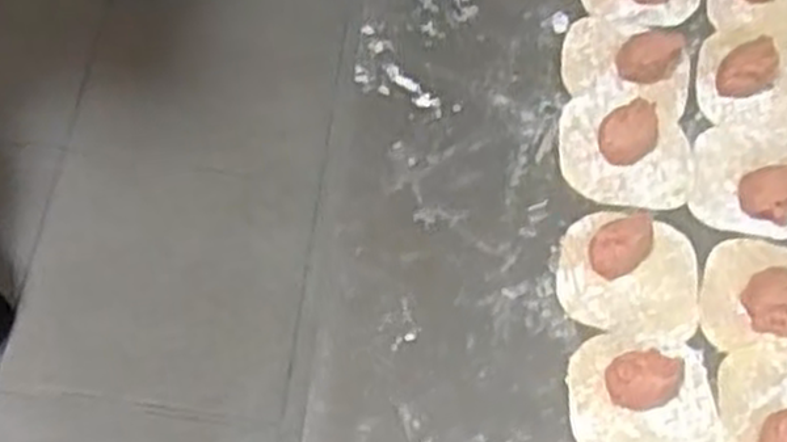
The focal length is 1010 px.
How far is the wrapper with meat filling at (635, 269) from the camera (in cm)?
55.9
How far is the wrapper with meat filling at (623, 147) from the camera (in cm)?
59.1
